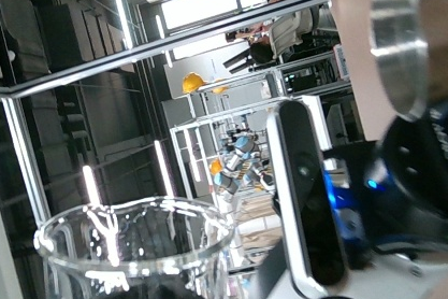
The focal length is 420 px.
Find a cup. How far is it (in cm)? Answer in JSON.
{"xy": [136, 269], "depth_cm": 9.2}
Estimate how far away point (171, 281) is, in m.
0.09
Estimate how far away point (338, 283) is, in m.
0.20
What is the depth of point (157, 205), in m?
0.13
